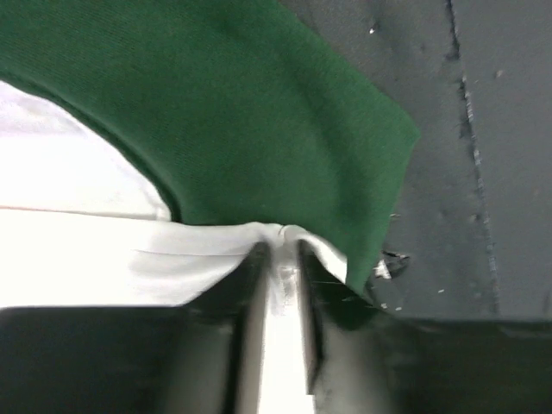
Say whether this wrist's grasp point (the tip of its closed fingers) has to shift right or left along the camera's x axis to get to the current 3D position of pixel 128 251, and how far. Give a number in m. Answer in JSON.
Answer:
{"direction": "left", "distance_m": 0.067}

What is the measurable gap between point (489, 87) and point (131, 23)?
0.126 m

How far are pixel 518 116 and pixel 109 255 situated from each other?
0.587 ft

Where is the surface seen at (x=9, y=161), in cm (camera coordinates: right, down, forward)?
(-10.0, -1.7, 12.2)

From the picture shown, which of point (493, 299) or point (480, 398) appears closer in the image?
point (480, 398)

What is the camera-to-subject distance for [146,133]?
0.389ft

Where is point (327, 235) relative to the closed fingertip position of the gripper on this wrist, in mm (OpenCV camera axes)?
(20, -6, 3)

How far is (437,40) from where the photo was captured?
0.372 ft

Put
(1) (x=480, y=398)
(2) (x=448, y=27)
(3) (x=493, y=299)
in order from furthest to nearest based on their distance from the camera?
(3) (x=493, y=299)
(2) (x=448, y=27)
(1) (x=480, y=398)

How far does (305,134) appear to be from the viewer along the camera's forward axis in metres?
0.130

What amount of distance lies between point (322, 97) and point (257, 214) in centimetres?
5.4

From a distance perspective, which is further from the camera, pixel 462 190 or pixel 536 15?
pixel 462 190

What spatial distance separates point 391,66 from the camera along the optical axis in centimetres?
11.7

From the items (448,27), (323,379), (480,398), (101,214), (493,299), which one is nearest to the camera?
(480,398)

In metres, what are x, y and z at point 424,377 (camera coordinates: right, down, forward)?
(0.013, 0.015, 0.030)

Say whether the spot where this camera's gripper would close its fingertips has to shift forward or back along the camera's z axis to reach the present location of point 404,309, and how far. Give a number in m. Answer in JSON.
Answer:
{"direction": "forward", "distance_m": 0.039}

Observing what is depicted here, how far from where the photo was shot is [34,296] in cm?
15.4

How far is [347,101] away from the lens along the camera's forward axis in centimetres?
12.2

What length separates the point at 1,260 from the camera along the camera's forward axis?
14.3cm

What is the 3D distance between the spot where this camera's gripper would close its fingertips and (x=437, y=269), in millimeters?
85

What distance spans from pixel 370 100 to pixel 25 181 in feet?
0.437

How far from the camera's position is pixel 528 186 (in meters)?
0.149

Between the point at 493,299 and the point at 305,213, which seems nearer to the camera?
the point at 305,213

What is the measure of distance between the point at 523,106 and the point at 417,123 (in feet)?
0.137

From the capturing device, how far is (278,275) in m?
0.151

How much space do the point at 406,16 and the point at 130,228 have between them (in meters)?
0.130

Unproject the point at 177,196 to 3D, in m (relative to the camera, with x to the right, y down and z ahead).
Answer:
(-0.041, -0.005, 0.134)
